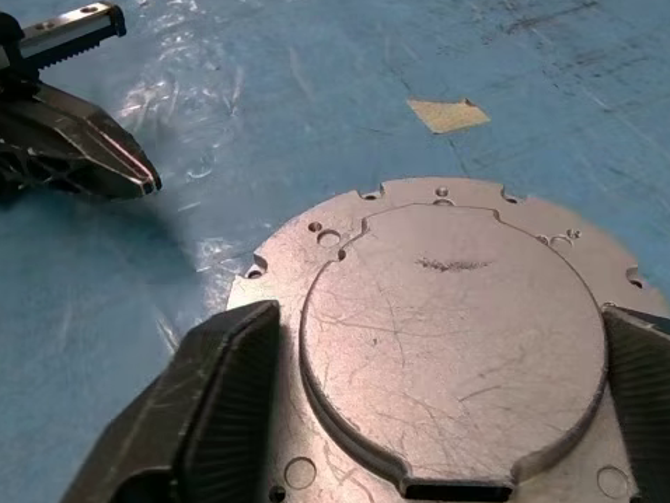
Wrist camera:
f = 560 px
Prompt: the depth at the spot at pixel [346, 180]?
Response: 0.209 m.

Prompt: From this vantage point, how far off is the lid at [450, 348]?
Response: 0.092 m.

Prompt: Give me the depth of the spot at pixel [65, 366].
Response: 0.170 m.

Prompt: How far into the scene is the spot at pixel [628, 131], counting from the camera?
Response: 0.211 m.

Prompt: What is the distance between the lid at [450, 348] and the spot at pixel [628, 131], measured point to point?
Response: 0.165 m.

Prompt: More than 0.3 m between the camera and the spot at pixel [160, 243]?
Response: No.

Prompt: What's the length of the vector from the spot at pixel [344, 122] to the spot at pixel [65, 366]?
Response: 0.139 m.

